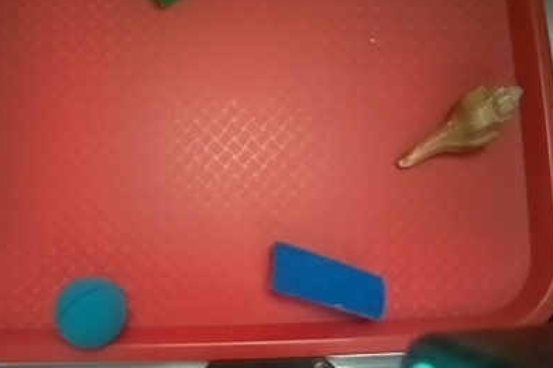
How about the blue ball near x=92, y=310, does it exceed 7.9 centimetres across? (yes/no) no
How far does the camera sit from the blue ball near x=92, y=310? 0.271 metres from the camera.
